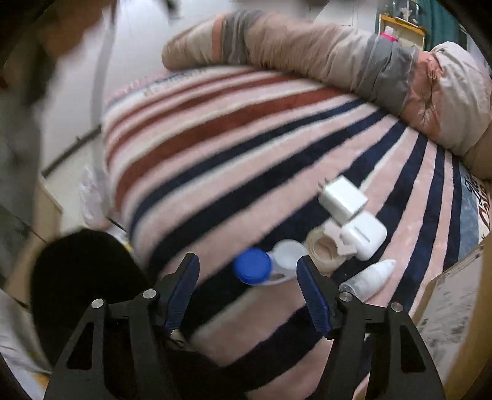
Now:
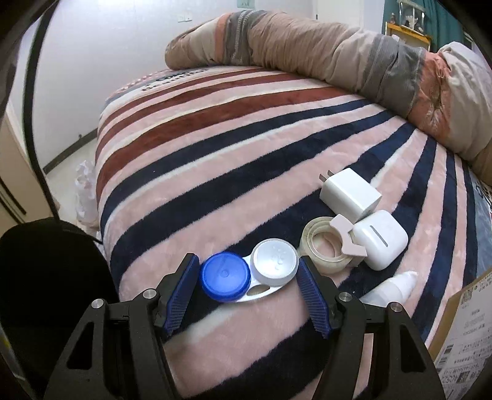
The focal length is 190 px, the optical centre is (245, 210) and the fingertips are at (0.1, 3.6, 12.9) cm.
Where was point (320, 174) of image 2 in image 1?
[318, 181]
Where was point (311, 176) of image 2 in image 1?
[311, 183]
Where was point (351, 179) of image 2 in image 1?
[343, 187]
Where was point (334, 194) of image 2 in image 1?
[329, 200]
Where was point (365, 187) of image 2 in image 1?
[353, 193]
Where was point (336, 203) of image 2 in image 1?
[331, 207]
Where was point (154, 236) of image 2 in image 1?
[185, 239]
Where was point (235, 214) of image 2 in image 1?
[253, 218]
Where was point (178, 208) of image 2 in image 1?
[205, 215]
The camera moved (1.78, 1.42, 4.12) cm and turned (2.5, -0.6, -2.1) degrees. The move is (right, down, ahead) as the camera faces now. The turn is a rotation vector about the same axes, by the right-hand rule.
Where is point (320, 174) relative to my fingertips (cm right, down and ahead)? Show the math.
In image 1: (318, 181)
Lens distortion: small
With the camera's turn undone = (318, 181) rotated by (-2.5, 0.6, 2.1) degrees = (321, 192)
Shift in y = 192 - 174 = 18 px
Pixels from centre = 192 - 210 = -18 px
Depth = (focal length · move down - pixels from centre · move ahead) / shift = (190 · 1.42 - (-18) · 4.12) / 18 = (269.8 - (-74.16)) / 18 = 343.96 / 18 = 19.1 cm
Right of the camera ≈ 8.1 cm
Down from the camera ≈ -3.9 cm
From the fingertips = (right, down, depth) - fingertips = (8.1, -3.9, 19.1) - (0.1, 3.6, 12.9) = (8.0, -7.5, 6.2) cm
Would the fingertips close on that exact spot? no
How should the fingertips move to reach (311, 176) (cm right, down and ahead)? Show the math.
In image 1: (311, 183)
Lens distortion: small
With the camera's turn undone = (311, 183) rotated by (-2.5, 0.6, 2.1) degrees = (314, 194)
Shift in y = 194 - 176 = 18 px
Pixels from centre = 194 - 210 = -16 px
Depth = (focal length · move down - pixels from centre · move ahead) / shift = (190 · 1.42 - (-16) · 4.12) / 18 = (269.8 - (-65.92)) / 18 = 335.72 / 18 = 18.7 cm
Right of the camera ≈ 6.8 cm
Down from the camera ≈ -3.5 cm
From the fingertips = (right, down, depth) - fingertips = (6.8, -3.5, 18.7) - (0.1, 3.6, 12.9) = (6.7, -7.1, 5.8) cm
Would the fingertips close on that exact spot? no
